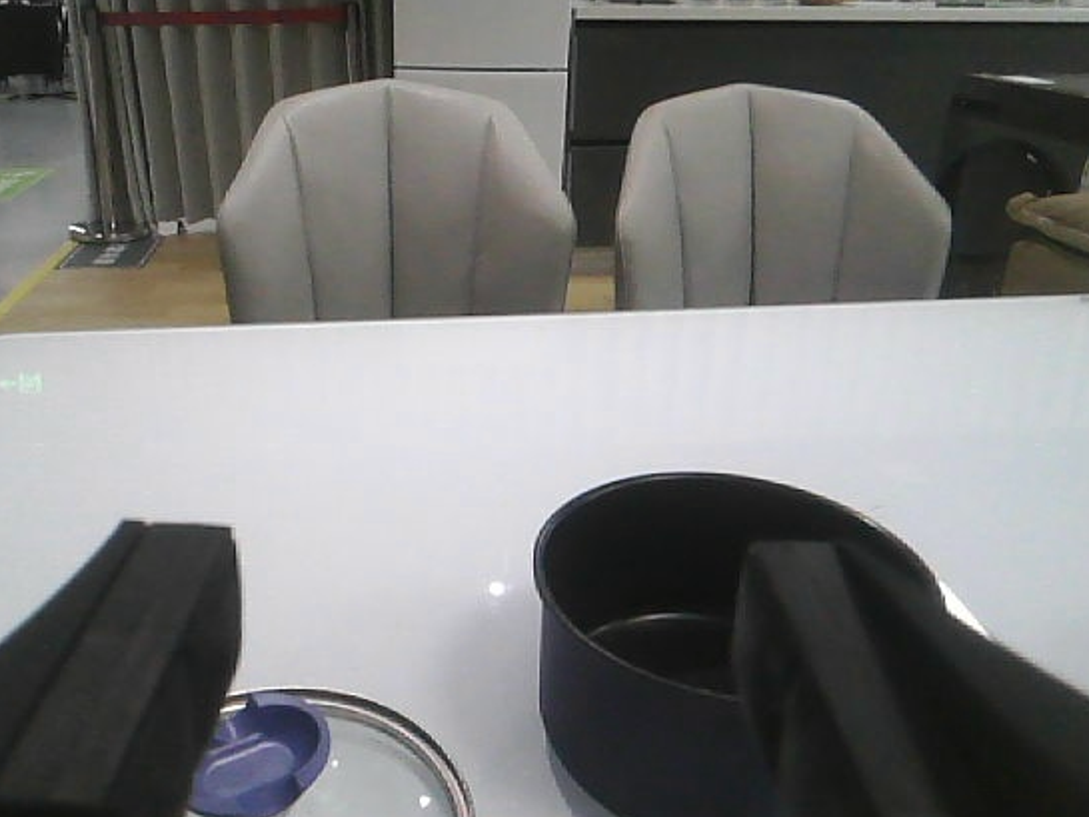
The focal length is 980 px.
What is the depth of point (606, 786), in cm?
40.1
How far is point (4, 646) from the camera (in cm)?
8.4
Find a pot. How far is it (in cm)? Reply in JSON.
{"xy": [640, 556], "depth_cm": 51.4}
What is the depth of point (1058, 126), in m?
2.067
